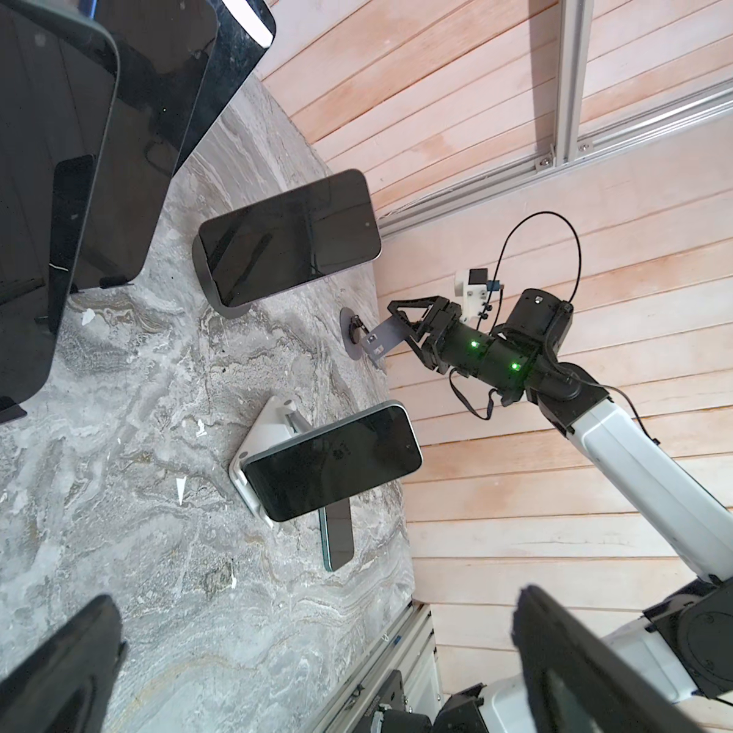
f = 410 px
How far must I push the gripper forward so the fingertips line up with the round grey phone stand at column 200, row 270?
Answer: Approx. 0.316m.
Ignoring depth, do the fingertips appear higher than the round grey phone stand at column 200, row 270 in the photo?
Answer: No.
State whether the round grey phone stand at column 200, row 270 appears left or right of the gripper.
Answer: Left.
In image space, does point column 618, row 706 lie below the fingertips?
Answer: Yes.
